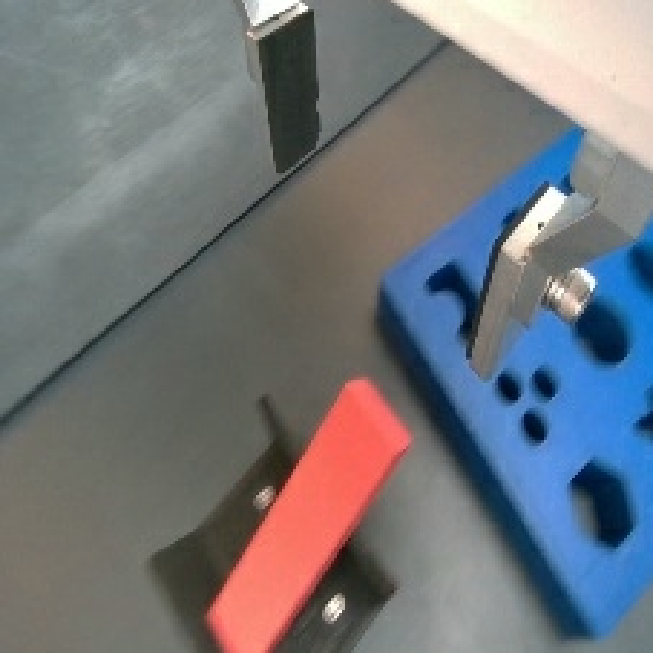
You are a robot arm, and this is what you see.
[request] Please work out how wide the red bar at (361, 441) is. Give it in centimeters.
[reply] Edge to edge, the red bar at (361, 441) spans 4.4 cm.
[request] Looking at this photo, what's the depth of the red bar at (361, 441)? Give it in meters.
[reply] In camera coordinates, the red bar at (361, 441) has a depth of 0.243 m.
